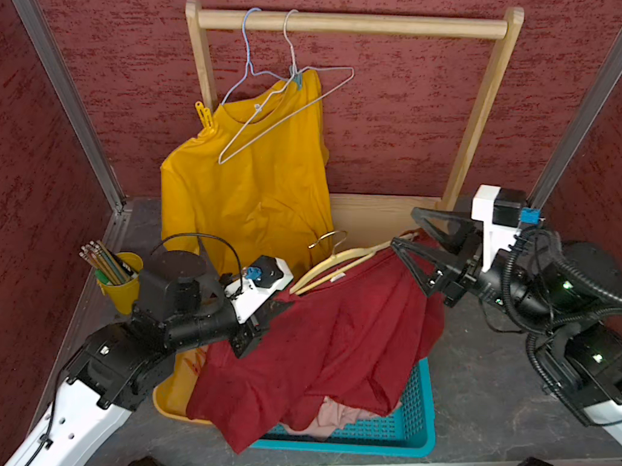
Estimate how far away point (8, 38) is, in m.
0.819
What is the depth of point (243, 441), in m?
0.723
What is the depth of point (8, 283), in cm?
82.1
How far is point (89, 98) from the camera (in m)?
1.022
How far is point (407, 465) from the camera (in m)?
0.818
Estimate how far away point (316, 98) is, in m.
0.916
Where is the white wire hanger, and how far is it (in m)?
(313, 101), 0.917 m
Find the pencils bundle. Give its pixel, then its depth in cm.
(98, 255), 89.5 cm
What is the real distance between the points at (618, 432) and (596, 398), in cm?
4.5
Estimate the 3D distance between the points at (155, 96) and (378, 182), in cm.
61.0
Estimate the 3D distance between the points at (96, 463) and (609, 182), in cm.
120.7
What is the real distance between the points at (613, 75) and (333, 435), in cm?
95.8
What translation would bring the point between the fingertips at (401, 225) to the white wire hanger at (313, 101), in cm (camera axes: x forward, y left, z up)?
37.0, 10.6, 27.5
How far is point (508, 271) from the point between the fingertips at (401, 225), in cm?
13.3
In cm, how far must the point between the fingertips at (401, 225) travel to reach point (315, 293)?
17.6
